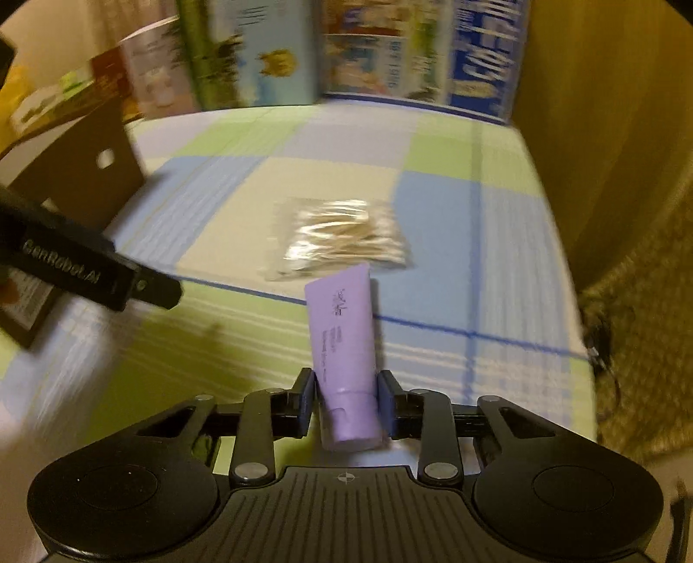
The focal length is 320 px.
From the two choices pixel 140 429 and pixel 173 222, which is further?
pixel 173 222

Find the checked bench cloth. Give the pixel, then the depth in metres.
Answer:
(225, 203), 0.274 metres

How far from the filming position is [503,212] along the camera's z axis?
0.846 feet

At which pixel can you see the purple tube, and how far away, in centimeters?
(341, 341), 14.3 centimeters

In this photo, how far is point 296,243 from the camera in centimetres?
23.8

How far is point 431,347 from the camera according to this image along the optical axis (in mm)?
184

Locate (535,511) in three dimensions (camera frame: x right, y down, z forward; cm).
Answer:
(3.3, 3.8, 4.0)

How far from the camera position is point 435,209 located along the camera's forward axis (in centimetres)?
26.0

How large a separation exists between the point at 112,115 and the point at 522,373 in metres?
0.42

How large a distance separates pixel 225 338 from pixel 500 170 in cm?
31.1

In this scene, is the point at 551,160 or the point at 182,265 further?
the point at 551,160

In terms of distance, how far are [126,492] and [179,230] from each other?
0.26m

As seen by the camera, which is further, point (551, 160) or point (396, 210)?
point (551, 160)

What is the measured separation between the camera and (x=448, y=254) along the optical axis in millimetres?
228

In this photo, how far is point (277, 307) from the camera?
0.20m

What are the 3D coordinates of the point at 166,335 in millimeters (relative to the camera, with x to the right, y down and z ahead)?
(-122, 26, 192)

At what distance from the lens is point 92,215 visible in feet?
0.80

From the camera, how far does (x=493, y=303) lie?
202 mm

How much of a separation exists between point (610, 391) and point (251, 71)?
0.84 metres
